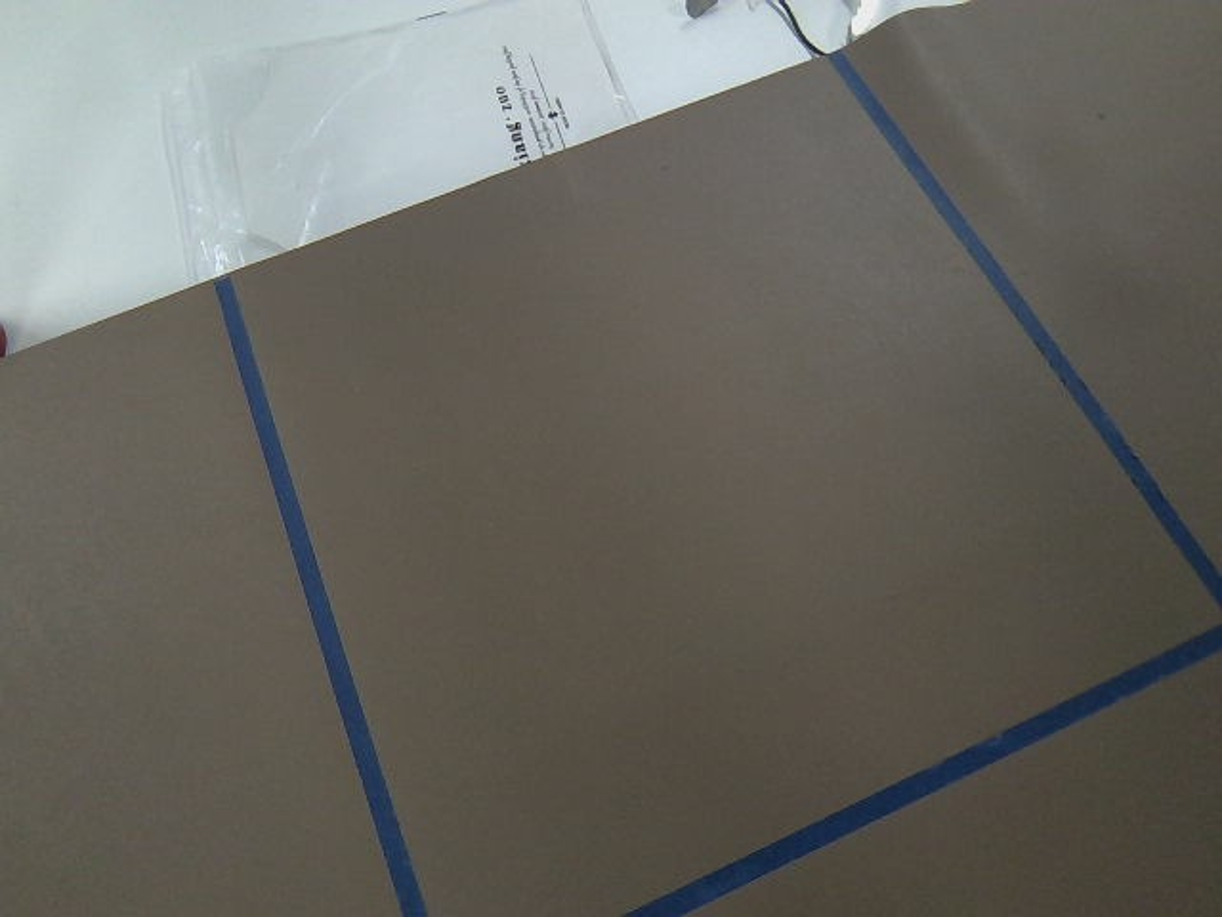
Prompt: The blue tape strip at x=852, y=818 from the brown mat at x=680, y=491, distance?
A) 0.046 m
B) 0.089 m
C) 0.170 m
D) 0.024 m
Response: C

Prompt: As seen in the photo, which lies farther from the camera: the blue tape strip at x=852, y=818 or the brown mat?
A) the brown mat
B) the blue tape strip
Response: A

